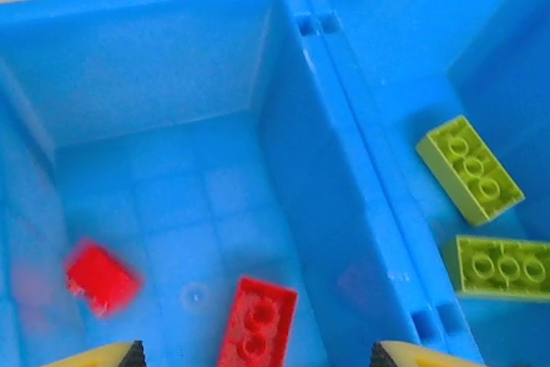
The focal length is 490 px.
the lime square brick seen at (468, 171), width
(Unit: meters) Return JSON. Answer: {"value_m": 0.037}
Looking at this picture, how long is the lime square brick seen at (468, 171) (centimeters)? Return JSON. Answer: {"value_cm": 6.4}
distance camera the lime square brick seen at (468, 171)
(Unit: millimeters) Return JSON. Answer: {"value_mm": 303}
